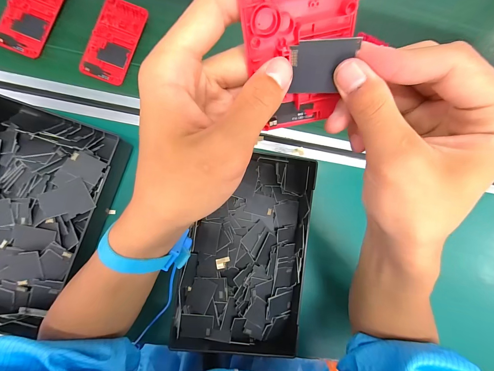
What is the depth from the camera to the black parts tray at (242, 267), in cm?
34.2
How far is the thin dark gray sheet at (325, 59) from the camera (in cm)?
14.4
